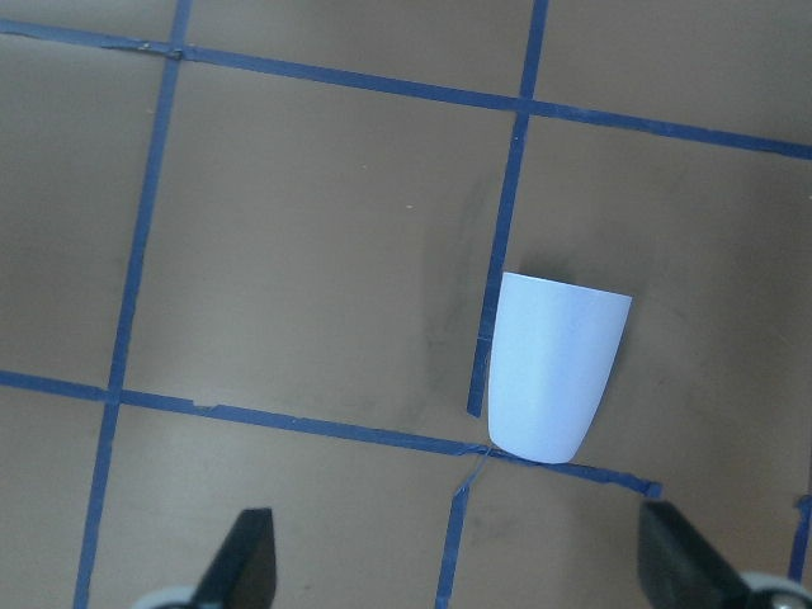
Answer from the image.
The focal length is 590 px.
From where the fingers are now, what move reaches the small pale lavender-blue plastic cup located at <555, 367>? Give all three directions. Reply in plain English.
To get to the small pale lavender-blue plastic cup located at <555, 367>: 7.0 cm to the right, 0.5 cm up and 17.8 cm forward.
